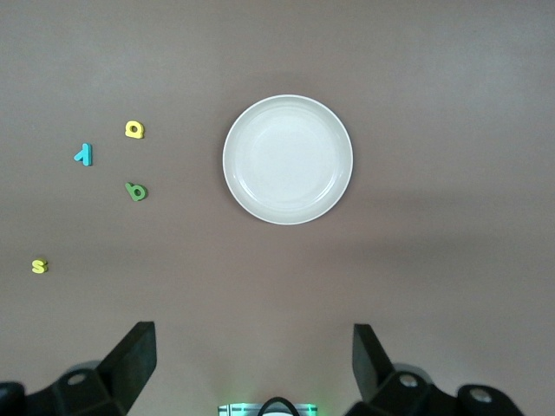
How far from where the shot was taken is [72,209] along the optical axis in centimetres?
55.2

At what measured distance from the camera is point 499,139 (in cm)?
52.8

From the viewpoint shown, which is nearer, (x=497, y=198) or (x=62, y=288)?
(x=497, y=198)

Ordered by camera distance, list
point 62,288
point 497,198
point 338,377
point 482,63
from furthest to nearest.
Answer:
point 338,377, point 62,288, point 497,198, point 482,63

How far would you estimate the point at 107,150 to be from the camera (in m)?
0.528

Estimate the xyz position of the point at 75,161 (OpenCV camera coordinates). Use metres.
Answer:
(-0.326, -0.076, 0.532)

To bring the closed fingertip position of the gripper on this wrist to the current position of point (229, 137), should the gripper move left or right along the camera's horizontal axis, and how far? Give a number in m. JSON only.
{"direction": "left", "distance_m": 0.065}

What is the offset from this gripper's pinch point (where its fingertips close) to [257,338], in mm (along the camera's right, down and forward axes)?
(-29, 179, 455)

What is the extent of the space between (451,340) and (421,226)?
0.238 meters

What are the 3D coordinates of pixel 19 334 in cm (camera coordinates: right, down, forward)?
(-47.8, 23.1, 61.1)

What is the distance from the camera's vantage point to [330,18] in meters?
0.483

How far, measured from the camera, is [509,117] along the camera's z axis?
1.706ft

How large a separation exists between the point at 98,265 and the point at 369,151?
0.498 m

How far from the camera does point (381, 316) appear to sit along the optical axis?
608mm

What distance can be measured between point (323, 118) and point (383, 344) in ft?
1.403

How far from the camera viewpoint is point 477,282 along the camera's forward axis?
591mm

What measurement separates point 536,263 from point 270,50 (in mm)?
575

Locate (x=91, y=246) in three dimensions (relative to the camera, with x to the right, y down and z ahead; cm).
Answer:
(-32.2, 6.4, 57.0)

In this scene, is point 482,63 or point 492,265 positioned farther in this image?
point 492,265

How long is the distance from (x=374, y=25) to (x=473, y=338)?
1.879 ft

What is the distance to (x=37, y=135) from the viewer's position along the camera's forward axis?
1.709 feet

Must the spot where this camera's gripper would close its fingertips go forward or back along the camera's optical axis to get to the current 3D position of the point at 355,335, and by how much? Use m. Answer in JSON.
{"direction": "back", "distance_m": 0.020}

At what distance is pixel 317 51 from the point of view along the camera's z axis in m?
0.494

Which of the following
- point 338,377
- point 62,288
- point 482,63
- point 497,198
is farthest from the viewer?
point 338,377

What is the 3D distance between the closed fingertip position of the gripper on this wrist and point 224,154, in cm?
37.8

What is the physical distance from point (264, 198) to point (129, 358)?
1.403ft
